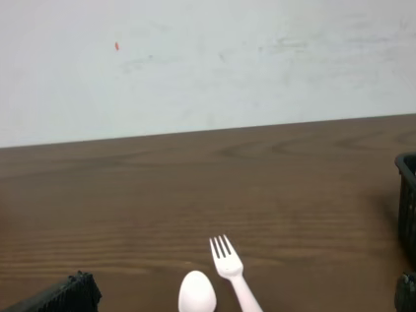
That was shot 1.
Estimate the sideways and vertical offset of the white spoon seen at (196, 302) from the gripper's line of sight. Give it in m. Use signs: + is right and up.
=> (-0.040, -0.149)
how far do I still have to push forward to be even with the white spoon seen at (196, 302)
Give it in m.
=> 0.131
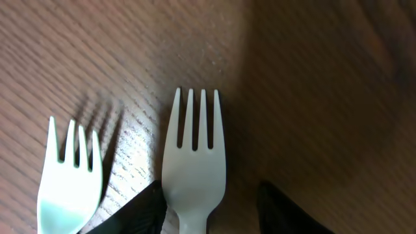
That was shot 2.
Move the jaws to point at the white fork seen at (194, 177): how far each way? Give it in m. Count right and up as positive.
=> (-0.006, 0.011)
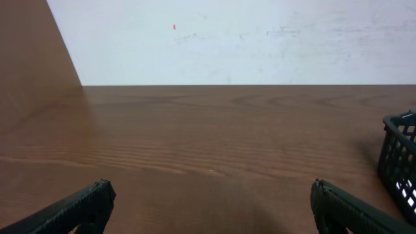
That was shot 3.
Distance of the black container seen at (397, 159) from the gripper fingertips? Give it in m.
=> 0.282
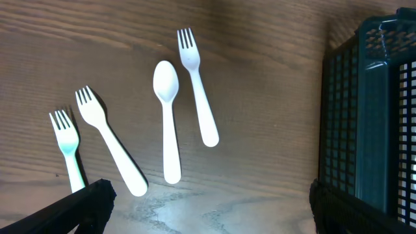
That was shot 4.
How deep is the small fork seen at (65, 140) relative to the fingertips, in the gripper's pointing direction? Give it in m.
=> 0.155
